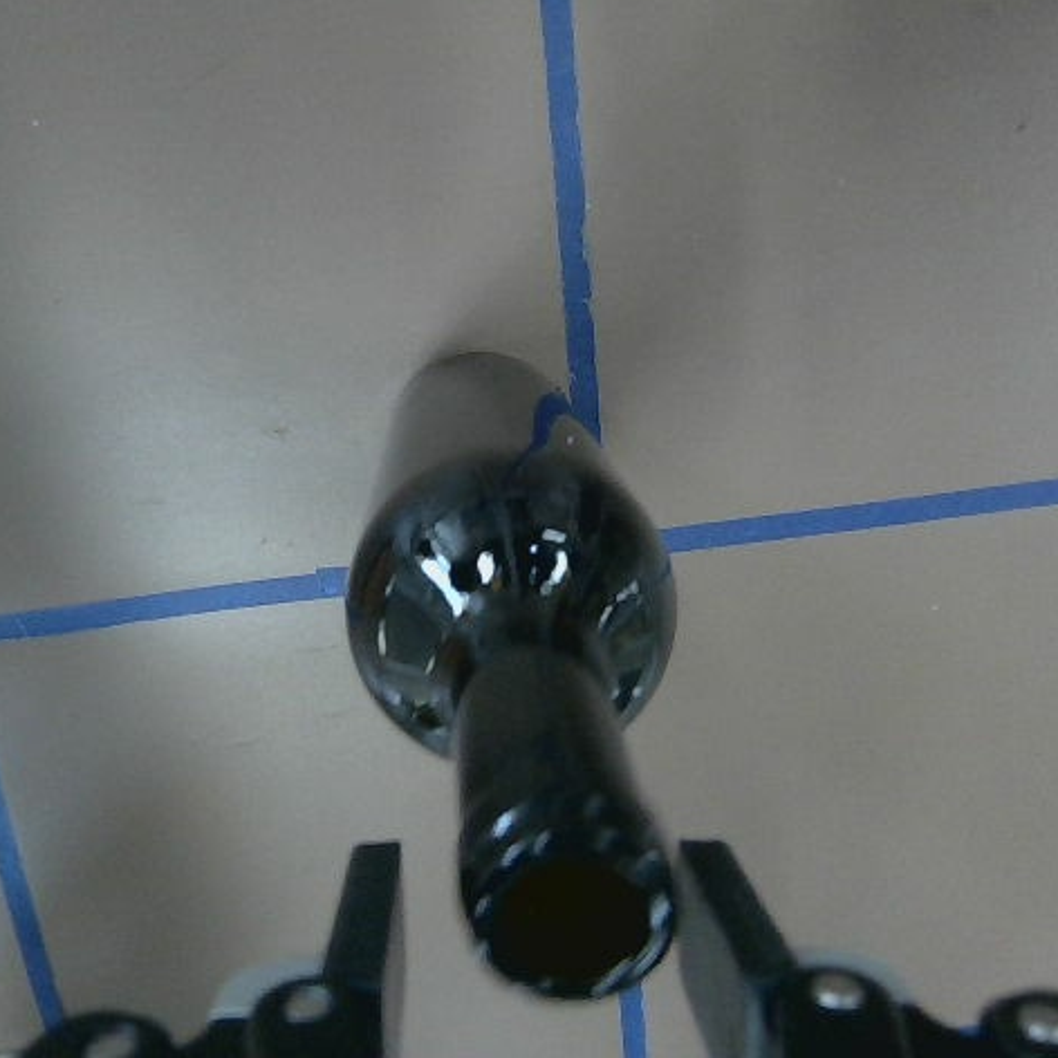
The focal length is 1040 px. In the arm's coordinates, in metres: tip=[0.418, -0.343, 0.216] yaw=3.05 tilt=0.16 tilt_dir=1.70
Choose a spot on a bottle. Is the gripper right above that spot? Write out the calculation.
Bottle: at (509, 581)
Going straight down, the gripper lands at: (474, 531)
Error right in the image ≈ 0.000 m
Error up in the image ≈ 0.037 m, ignoring height (the point only appears below the landing spot because of the viewpoint)
Image right, in the arm's axes = (cos(yaw), sin(yaw)) = (cos(3.05), sin(3.05)) = (-0.996, 0.091)
Image up, in the arm's axes = (-sin(yaw), cos(yaw)) = (-0.091, -0.996)
Move = error right × image right + error up × image up = 0.000 × (-0.996, 0.091) + 0.037 × (-0.091, -0.996) = (-0.003, -0.037) m
Goal = tip + move = (0.418, -0.343) + (-0.003, -0.037) = (0.415, -0.380) m
Distance to move = √((-0.003)² + (-0.037)²) = 0.037 m
Lined up (within 0.02 m)? 0.037 ≥ 0.02, so no
